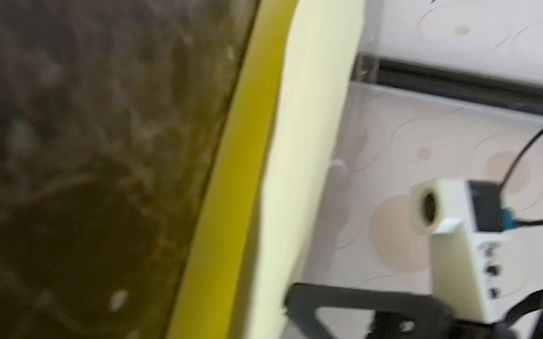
(1) Give the depth of the surface at column 21, row 45 relative to the camera. In centimeters, please. Digits only.
Solution: 4.2
(2) Could you estimate how far the surface at column 251, row 32 is from the camera? In centimeters, please. Digits only.
Solution: 10.1
(3) Is the surface at column 375, row 130 more in the foreground than the surface at column 190, row 204?
Solution: No.
(4) Next, the distance between the surface at column 375, row 130 and the surface at column 190, row 204. In centimeters, please. Digits only.
Solution: 59.0
